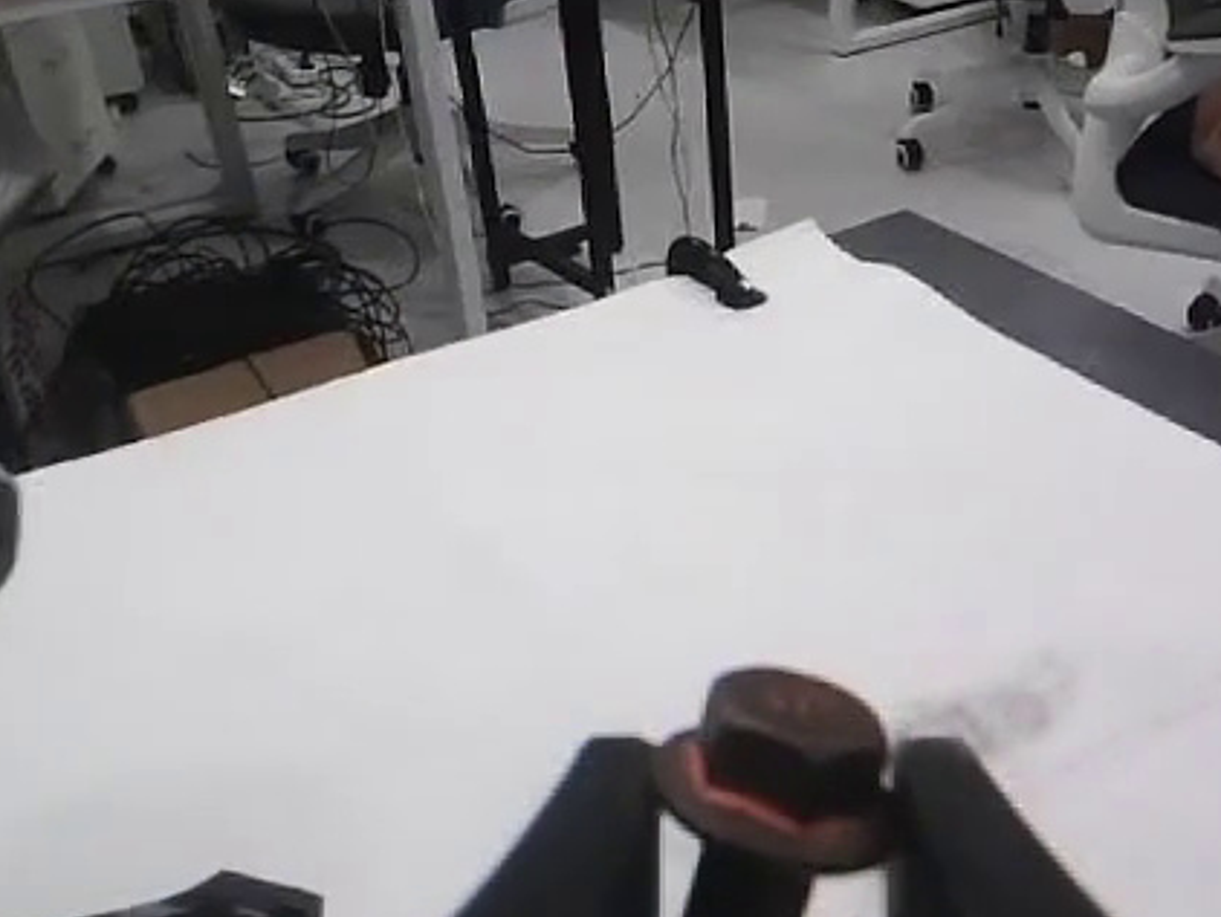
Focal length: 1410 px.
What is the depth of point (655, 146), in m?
2.99
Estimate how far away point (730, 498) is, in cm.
59.6
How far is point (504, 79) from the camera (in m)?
3.33
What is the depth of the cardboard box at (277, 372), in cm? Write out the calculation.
Actual span ~ 28.7 cm
Endpoints: (135, 417), (356, 348)
Apparent span = sqrt((356 - 135)**2 + (417 - 348)**2) = 232 px
Depth = focal length * actual span / apparent span = 1410 * 28.7 / 232 = 174.4 cm
